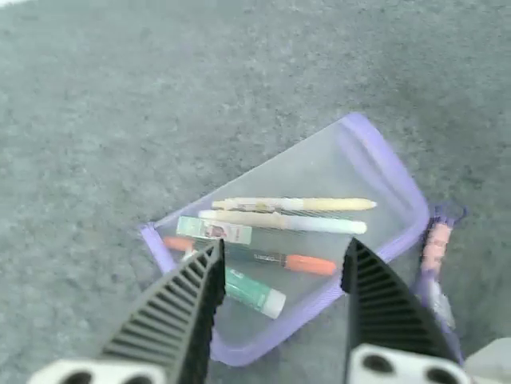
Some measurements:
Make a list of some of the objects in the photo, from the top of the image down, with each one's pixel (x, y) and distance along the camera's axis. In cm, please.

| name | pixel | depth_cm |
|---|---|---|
| clear purple pencil case | [348, 158] | 34.6 |
| white pen | [246, 204] | 31.6 |
| white pen | [275, 220] | 31.2 |
| green white small box | [196, 227] | 30.1 |
| orange marker | [295, 262] | 29.7 |
| green tube | [264, 299] | 28.2 |

